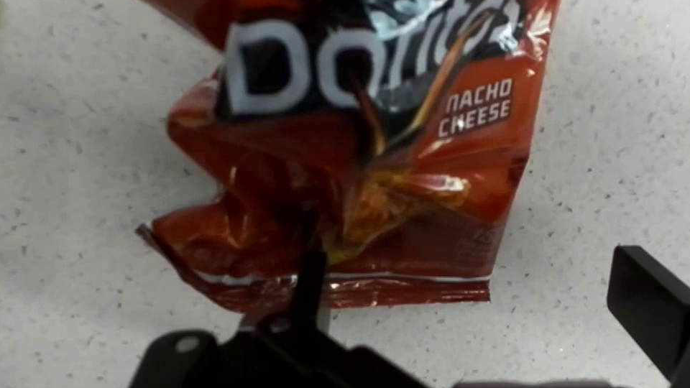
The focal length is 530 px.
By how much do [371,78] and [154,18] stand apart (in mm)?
98

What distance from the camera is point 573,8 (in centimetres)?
16.7

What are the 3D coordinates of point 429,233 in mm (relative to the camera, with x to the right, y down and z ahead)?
(24, 11, 149)

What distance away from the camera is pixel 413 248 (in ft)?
0.506

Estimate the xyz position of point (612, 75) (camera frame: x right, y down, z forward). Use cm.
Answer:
(9.0, -4.0, 17.5)

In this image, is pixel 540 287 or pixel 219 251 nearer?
pixel 219 251

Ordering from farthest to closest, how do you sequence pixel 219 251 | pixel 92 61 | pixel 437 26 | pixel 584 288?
pixel 584 288, pixel 92 61, pixel 219 251, pixel 437 26

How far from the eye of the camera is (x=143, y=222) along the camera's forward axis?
201mm

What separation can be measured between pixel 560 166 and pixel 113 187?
162mm

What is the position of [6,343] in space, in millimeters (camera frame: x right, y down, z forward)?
(-142, 63, 226)

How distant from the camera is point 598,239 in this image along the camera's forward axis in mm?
199

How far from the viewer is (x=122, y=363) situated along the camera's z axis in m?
0.228

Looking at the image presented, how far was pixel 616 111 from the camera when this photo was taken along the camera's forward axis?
17.9 centimetres

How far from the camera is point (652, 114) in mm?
180

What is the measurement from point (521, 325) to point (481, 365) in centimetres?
2.6

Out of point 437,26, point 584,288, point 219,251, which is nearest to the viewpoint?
point 437,26

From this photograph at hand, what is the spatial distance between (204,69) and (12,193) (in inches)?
3.44

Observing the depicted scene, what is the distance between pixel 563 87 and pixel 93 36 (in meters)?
0.155

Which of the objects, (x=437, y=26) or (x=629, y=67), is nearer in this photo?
(x=437, y=26)

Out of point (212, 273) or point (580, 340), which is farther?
point (580, 340)

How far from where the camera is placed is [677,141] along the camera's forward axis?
183 mm

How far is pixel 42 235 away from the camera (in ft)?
0.672

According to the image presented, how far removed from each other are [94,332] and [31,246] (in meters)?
0.043
